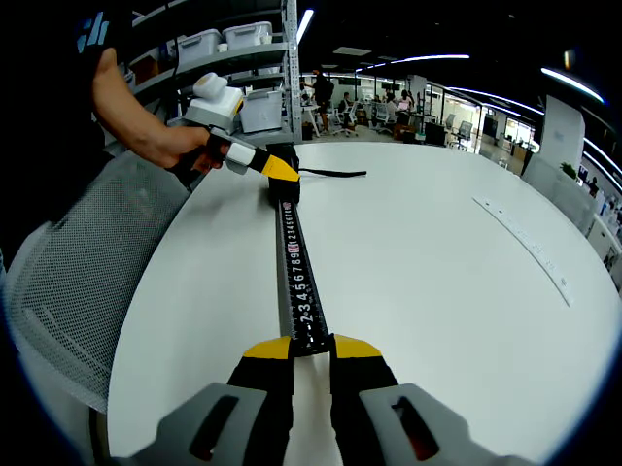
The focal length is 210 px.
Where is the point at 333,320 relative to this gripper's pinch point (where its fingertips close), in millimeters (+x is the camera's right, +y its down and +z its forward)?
(12, 4, 33)

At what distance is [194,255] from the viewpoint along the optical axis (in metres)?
0.225

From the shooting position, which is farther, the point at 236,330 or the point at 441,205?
the point at 441,205

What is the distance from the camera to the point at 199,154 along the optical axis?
24.6cm

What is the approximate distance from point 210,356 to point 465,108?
6.771m

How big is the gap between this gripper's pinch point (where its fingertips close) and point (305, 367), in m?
0.032

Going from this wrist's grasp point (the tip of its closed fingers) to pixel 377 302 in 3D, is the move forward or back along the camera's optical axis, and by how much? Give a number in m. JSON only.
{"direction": "forward", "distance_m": 0.044}

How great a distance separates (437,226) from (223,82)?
36.1 cm

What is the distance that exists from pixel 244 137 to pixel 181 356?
121.6 cm

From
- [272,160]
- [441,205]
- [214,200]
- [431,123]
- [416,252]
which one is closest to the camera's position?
[416,252]

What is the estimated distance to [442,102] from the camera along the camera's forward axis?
4.027m

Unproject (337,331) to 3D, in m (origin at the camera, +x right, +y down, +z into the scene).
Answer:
(0.018, 0.072, 0.151)

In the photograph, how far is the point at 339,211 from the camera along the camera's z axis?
28.9 centimetres

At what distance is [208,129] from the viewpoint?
0.222 metres

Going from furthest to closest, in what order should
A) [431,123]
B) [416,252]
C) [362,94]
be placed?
[362,94] → [431,123] → [416,252]

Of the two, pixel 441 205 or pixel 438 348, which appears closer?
pixel 438 348

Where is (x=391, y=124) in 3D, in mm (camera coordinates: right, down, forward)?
(1854, -2802, 4173)

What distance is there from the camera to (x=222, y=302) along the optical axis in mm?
173

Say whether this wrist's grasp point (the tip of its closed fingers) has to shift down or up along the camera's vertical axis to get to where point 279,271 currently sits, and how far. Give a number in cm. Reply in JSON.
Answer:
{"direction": "up", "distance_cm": 3.0}

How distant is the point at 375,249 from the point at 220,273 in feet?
0.569

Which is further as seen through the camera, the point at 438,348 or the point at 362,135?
the point at 362,135

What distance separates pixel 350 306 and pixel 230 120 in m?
0.280

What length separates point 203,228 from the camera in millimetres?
270

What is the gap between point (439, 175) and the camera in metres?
0.418

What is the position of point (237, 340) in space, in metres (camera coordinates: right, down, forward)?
(-0.063, 0.081, 0.144)

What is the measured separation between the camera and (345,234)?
0.810ft
